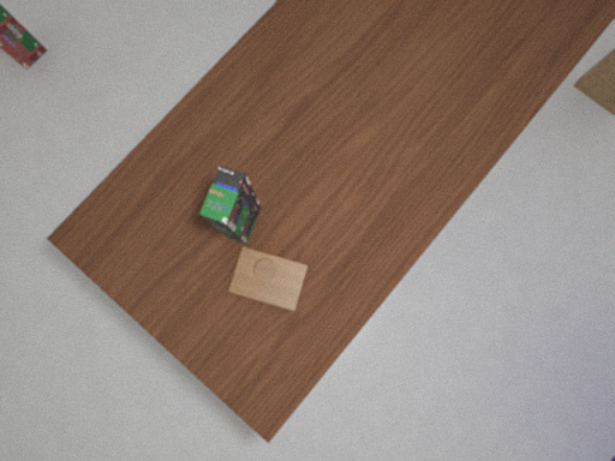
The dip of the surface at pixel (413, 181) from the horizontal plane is 0 degrees.
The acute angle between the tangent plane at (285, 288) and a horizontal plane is 0 degrees.
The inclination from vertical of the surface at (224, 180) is 90 degrees.
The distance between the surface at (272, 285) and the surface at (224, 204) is 26.5 cm.
